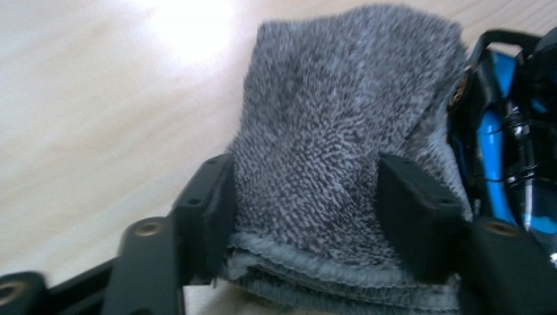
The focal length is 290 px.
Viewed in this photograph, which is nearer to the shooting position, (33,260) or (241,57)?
(33,260)

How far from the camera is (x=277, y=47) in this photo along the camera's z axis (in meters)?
0.13

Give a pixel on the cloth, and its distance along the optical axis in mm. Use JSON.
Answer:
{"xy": [329, 131], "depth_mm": 102}

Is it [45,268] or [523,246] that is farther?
[45,268]

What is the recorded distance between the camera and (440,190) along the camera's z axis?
74mm

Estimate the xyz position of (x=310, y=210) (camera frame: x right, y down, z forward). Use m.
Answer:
(0.010, 0.017, 0.092)

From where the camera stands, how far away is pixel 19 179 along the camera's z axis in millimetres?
126

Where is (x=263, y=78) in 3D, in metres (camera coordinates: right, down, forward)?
(-0.007, -0.035, 0.125)

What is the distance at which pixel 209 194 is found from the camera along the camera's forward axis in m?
0.07

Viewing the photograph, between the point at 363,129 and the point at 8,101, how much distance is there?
0.568ft

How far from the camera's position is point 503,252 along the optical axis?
5.7cm

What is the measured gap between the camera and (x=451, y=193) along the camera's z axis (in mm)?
73

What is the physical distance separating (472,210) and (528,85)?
76 millimetres

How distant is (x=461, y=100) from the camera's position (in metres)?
0.13

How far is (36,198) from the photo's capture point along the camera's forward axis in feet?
0.40

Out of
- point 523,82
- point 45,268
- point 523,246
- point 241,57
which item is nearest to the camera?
point 523,246

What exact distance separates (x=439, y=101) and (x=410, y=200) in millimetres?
62

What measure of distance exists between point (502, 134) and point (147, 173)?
0.522 ft
